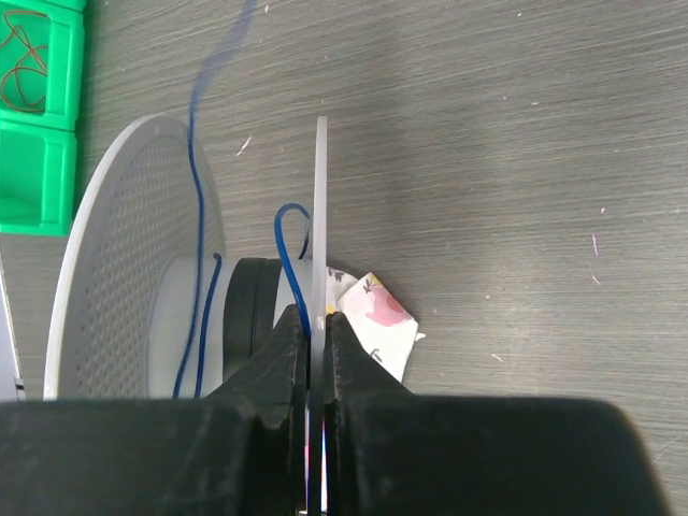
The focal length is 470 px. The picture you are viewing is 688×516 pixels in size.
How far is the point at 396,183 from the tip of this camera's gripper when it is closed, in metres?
0.26

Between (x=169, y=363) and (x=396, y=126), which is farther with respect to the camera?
(x=396, y=126)

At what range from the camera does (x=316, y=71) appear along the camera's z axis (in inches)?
16.01

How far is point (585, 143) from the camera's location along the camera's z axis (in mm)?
336

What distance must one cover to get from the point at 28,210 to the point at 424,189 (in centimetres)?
48.1

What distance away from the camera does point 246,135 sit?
1.455ft

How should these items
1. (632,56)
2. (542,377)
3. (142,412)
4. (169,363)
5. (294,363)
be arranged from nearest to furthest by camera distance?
(142,412)
(294,363)
(169,363)
(632,56)
(542,377)

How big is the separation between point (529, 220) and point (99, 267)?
0.31 metres

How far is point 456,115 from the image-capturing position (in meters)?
0.37

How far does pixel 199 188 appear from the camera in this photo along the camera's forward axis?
20.4cm

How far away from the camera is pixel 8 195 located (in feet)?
1.92

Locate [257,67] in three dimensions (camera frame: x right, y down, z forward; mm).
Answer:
(-80, -177, 429)

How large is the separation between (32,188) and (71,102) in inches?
5.99

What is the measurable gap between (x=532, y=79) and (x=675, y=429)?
0.898ft

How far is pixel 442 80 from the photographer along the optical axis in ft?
1.21

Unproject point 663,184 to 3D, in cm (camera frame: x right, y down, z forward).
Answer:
(21.7, -5.0, 32.1)

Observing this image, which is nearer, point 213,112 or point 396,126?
point 396,126

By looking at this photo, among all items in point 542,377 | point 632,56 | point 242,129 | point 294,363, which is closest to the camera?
point 294,363

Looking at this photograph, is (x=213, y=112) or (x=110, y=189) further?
(x=213, y=112)

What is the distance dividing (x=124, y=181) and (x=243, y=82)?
32.8 cm

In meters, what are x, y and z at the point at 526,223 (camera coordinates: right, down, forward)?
(0.138, -0.027, 0.359)

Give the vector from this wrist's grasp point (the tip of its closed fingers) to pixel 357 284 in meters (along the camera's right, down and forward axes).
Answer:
(0.020, 0.003, 0.248)

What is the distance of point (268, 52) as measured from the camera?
422mm

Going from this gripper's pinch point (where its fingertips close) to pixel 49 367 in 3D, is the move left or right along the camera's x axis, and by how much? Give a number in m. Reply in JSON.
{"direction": "left", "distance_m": 0.061}

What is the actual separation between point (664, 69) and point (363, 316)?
272 millimetres

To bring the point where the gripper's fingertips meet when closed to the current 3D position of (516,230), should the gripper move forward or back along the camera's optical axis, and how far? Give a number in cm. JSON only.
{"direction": "forward", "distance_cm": 21.3}

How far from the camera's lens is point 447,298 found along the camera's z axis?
0.39m
